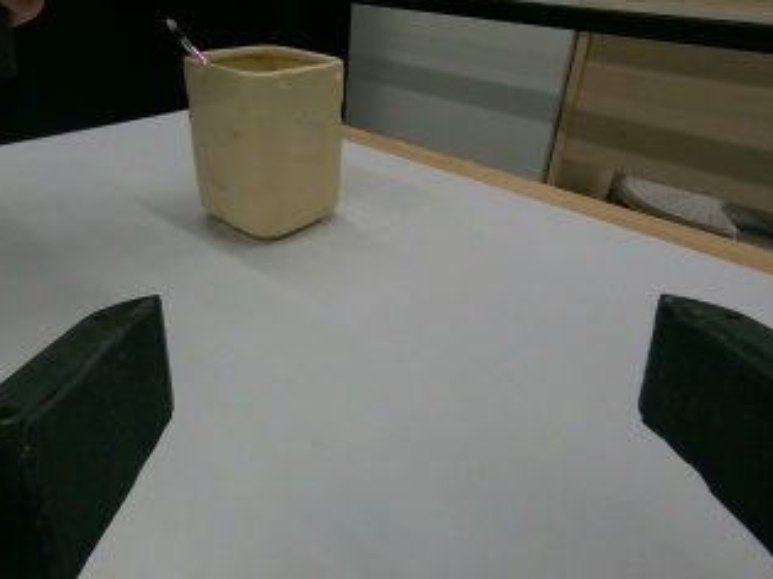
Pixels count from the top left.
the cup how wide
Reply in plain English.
95mm

